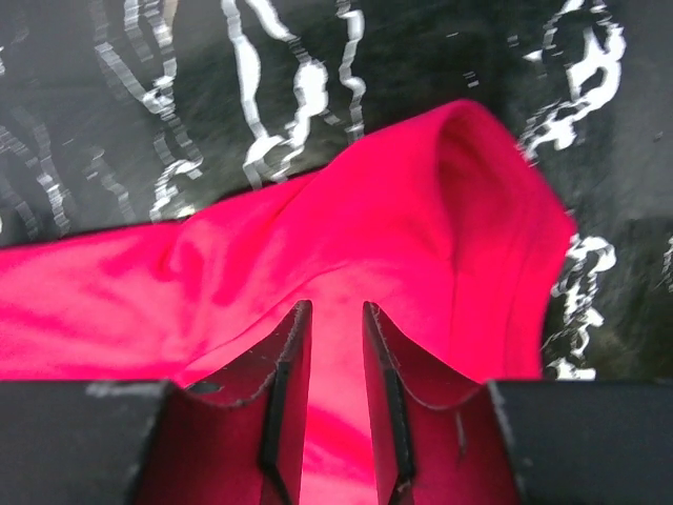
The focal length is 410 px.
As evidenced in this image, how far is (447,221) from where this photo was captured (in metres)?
0.175

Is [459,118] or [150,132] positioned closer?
[459,118]

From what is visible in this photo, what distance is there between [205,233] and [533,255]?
14.8 cm

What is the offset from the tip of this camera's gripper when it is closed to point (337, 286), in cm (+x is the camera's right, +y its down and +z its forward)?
(0.0, -0.5, 5.0)

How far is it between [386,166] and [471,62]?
0.049m

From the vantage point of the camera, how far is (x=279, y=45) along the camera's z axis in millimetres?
166

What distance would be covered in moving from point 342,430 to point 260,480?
18.3cm

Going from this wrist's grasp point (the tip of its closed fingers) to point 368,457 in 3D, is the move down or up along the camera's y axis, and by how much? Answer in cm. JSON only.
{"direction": "down", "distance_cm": 9.6}

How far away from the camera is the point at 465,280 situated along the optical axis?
188 millimetres

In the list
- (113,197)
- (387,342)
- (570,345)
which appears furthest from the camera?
(113,197)

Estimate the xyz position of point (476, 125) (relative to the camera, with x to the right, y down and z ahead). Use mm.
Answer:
(52, -50, 156)

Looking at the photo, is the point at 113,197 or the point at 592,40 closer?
the point at 592,40

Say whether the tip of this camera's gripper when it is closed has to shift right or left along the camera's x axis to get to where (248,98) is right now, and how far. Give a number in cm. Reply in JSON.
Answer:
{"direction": "left", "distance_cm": 3.8}

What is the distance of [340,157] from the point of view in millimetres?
168

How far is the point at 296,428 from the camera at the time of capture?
101mm

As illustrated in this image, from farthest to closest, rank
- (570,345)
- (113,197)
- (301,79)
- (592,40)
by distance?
(113,197)
(570,345)
(301,79)
(592,40)

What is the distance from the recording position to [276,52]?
0.167 m

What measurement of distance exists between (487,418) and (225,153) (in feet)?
0.589

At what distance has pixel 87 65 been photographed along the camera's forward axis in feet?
0.616

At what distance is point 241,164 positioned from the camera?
0.192m

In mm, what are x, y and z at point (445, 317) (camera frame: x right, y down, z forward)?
(50, 29, 196)

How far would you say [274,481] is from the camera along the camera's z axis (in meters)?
0.072

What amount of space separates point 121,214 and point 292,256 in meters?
0.102

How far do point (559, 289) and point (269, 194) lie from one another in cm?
13.7

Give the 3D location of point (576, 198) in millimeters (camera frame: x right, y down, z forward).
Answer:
(96, -24, 165)

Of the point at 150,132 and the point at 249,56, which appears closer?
the point at 249,56

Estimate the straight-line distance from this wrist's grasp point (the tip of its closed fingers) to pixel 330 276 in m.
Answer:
0.048
